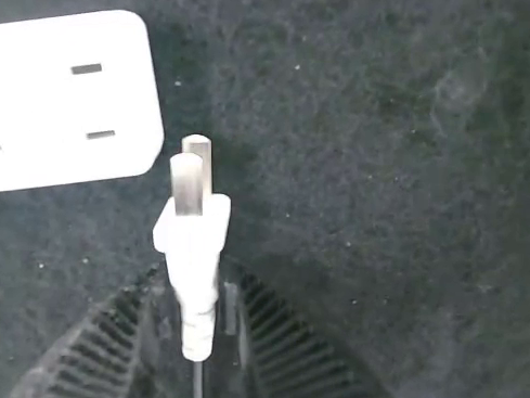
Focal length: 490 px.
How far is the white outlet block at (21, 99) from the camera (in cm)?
9.0
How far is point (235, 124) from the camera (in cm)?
11.2
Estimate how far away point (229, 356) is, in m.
0.134
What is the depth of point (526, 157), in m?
0.117
